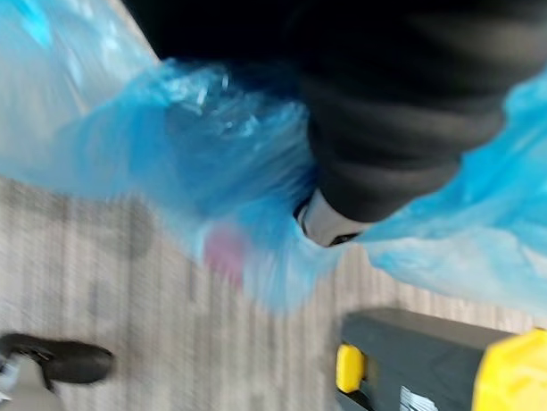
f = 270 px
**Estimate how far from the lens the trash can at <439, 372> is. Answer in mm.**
Approximately 515 millimeters

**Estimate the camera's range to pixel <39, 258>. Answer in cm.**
Approximately 48.6 centimeters

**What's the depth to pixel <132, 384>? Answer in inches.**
Approximately 21.4 inches

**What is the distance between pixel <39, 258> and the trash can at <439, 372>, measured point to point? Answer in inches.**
Approximately 30.7 inches

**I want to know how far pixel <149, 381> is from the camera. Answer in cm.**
Approximately 55.9 centimeters

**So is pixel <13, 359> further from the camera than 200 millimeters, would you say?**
Yes

